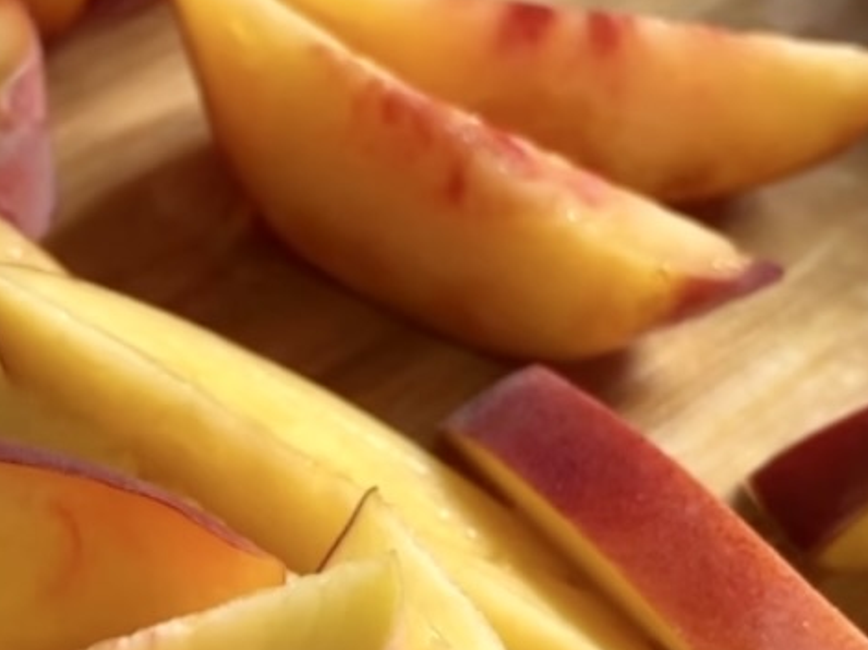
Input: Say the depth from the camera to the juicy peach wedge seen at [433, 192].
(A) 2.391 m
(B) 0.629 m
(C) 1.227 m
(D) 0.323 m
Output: D
